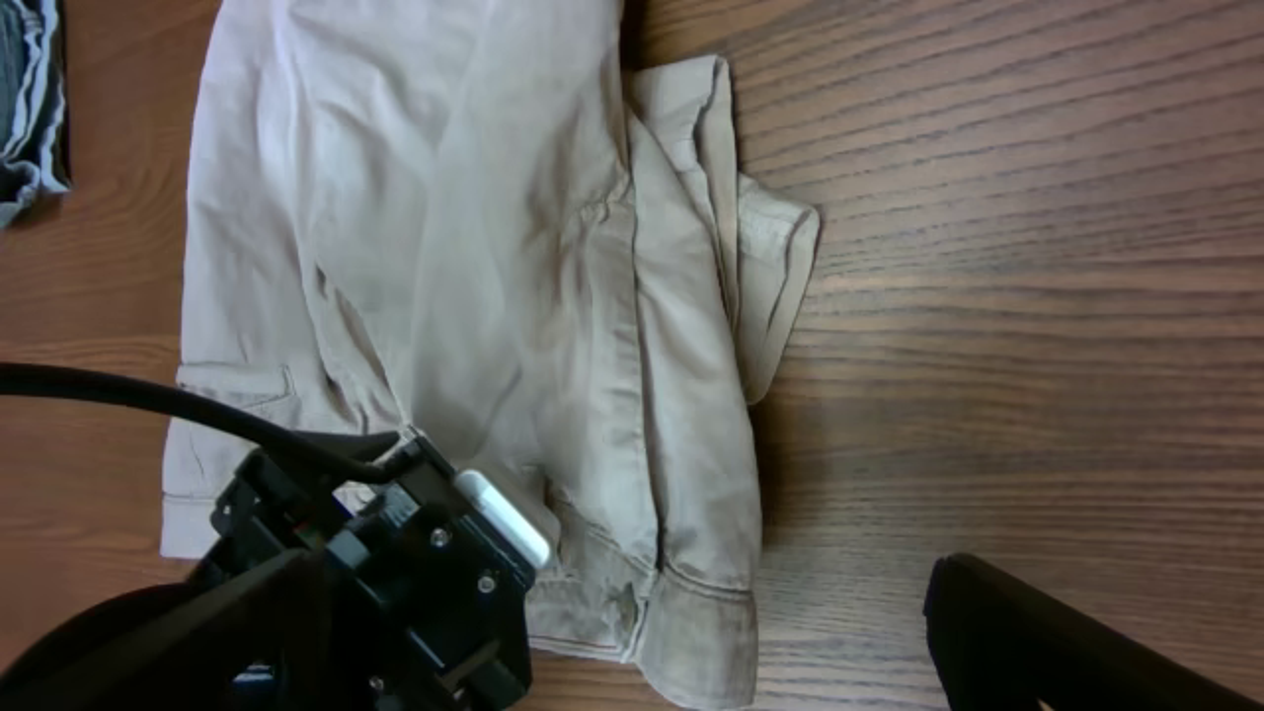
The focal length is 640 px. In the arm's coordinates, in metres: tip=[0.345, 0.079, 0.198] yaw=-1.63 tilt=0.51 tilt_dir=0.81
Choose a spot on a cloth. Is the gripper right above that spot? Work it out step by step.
Cloth: pixel (498, 267)
Where the gripper would land: (812, 386)
Error right in the image: about -0.144 m
Error up in the image: about 0.052 m
Image right, in the arm's axes = (cos(yaw), sin(yaw)) = (cos(-1.63), sin(-1.63)) = (-0.059, -0.998)
Image up, in the arm's axes = (-sin(yaw), cos(yaw)) = (0.998, -0.059)
Move = error right * image right + error up * image up = -0.144 * (-0.059, -0.998) + 0.052 * (0.998, -0.059) = (0.060, 0.141) m
Target = tip + move = (0.345, 0.079) + (0.060, 0.141) = (0.405, 0.220) m
Length of the move = sqrt(0.060^2 + 0.141^2) = 0.153 m
Lined up (within 0.02 m)? 0.153 >= 0.02, so no
